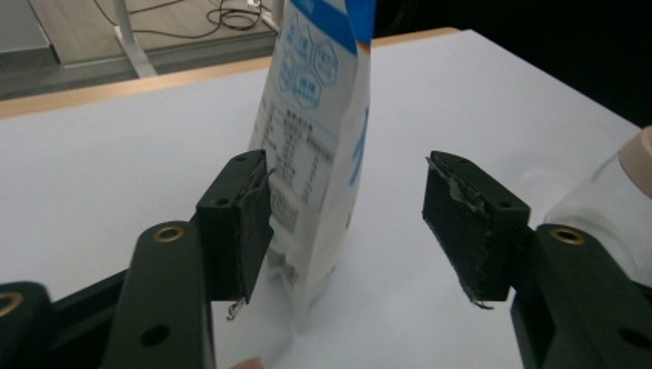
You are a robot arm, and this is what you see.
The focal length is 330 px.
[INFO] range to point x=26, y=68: 124.6 centimeters
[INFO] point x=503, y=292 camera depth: 8.3 centimeters
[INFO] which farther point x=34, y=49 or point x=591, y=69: point x=34, y=49
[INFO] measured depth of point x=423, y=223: 25.1 centimeters
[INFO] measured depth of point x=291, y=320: 18.6 centimeters
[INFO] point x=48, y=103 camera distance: 27.4 centimeters
